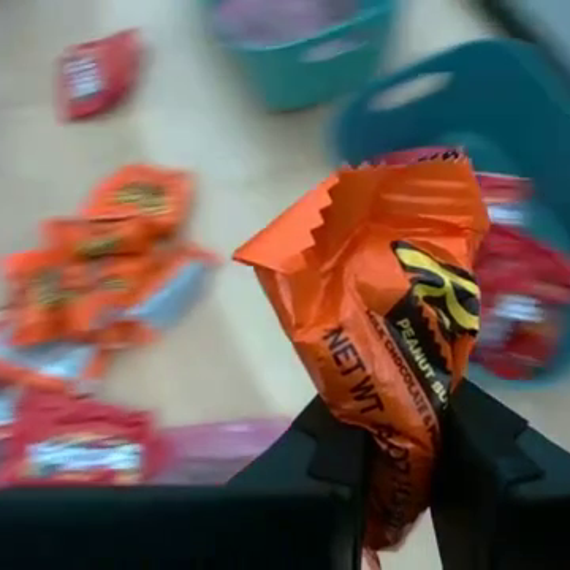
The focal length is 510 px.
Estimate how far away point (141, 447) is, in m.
0.308
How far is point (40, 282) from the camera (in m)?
0.330
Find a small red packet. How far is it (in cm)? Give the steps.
Position in the image: (100, 64)
Edge pixels: (59, 88), (140, 64)
Apparent size = √((140 − 59)² + (88 − 64)²) = 84 px
Physical size ≈ 6.6 cm
Depth = focal length × physical size ÷ apparent size = 510 × 6.6 ÷ 84 = 40.1 cm
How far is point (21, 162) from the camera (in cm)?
39.2
